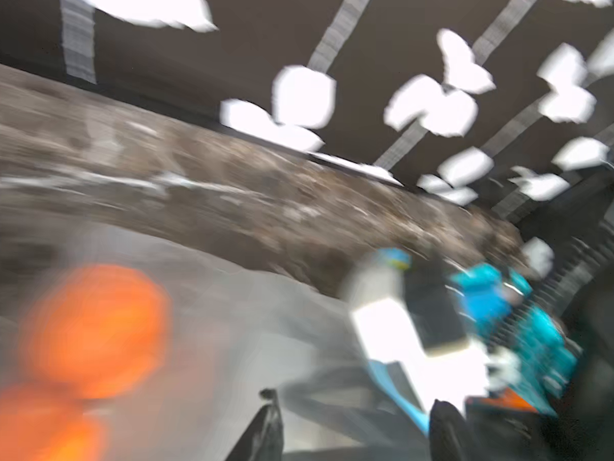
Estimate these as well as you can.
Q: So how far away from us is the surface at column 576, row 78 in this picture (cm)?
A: Approximately 48.7 cm.
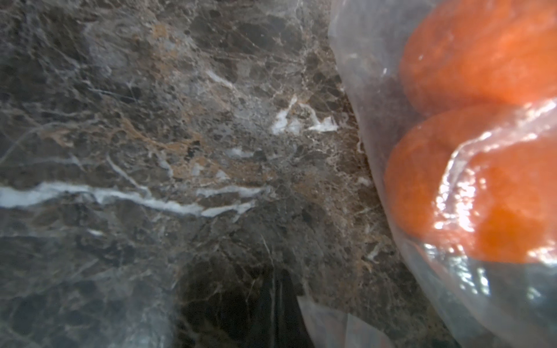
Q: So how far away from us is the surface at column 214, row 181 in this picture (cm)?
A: Approximately 10.2 cm.
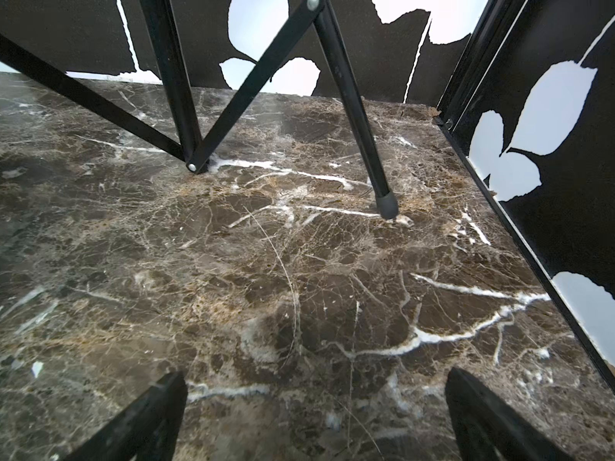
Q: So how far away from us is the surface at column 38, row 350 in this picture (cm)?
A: Approximately 14.9 cm.
